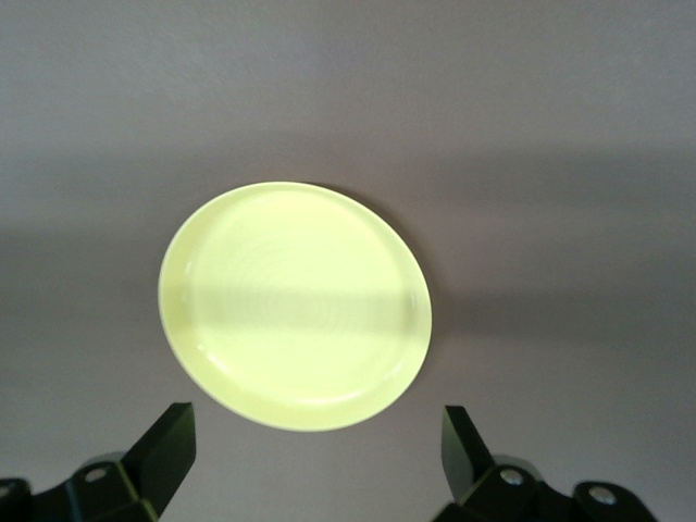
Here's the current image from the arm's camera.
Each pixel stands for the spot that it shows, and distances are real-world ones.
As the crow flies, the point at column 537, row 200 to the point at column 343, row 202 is 119mm.
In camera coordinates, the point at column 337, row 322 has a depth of 296mm.
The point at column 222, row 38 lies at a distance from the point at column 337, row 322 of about 192mm.
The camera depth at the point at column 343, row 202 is 259mm.
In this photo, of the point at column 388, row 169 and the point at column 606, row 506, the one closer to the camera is the point at column 606, row 506.
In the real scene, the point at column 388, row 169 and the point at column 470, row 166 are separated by 49mm, point to point.
